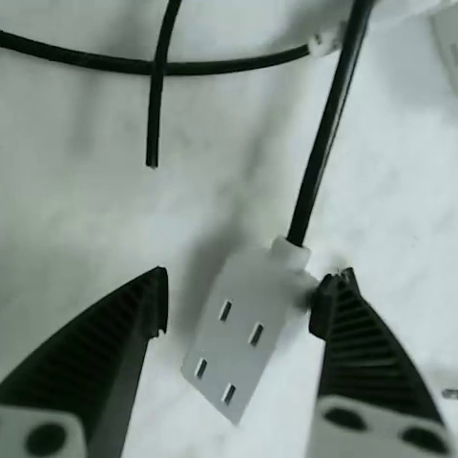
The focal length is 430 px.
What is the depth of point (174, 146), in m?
0.156
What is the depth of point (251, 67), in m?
0.150
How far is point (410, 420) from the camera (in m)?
0.076
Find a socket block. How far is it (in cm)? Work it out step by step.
Pixel: (236, 340)
Edge pixels: (202, 393), (290, 242)
Apparent size = √((290 − 202)² + (393 − 242)²) = 175 px
Real size ≈ 6.3 cm
Depth = focal length × real size / apparent size = 430 × 6.3 / 175 = 15.5 cm
